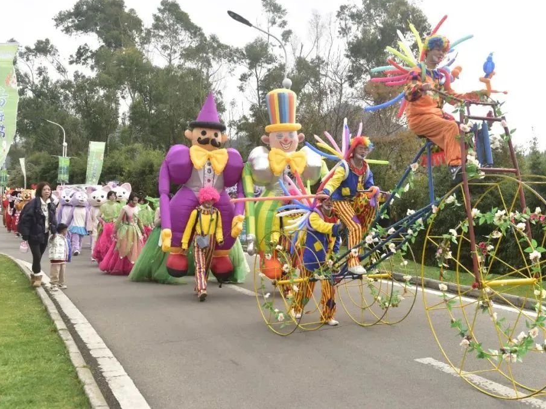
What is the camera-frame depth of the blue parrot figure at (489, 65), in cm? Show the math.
Edges: (489, 53), (489, 76)
Actual span parallel to the image plane ~ 19.0 cm
Apparent span = 76 - 53 = 23 px
Focal length ~ 570 px
Depth = focal length * actual span / apparent span = 570 * 19.0 / 23 = 470.9 cm
